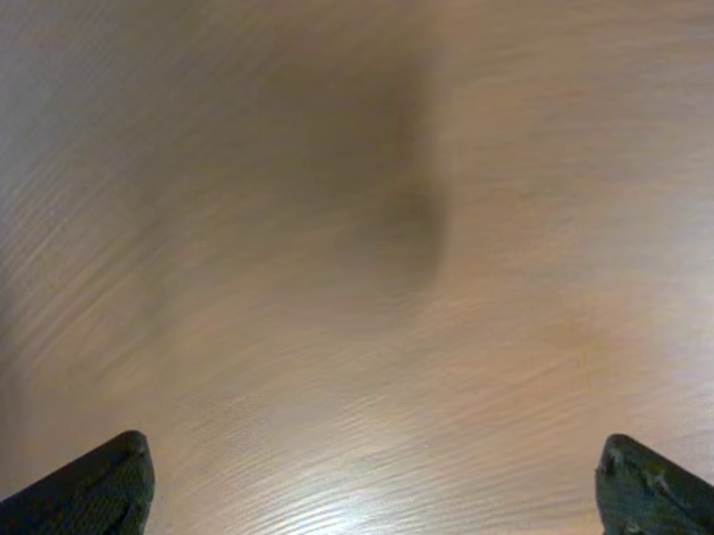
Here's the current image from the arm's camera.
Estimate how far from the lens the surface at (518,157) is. about 14.0 cm
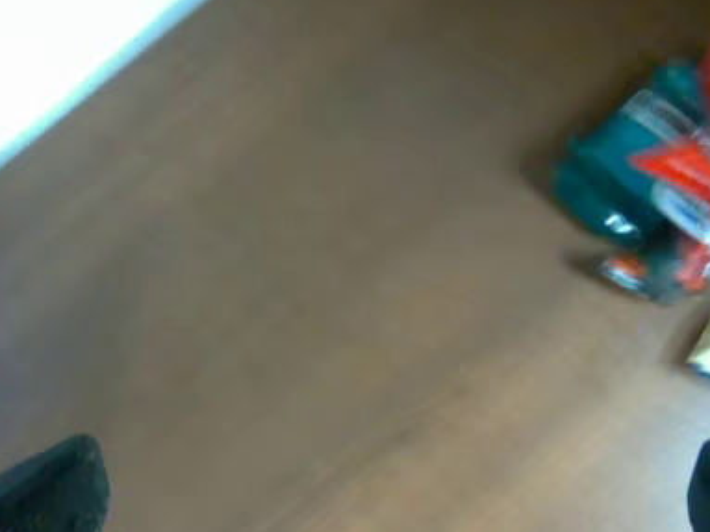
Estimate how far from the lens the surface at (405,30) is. about 51.5 cm
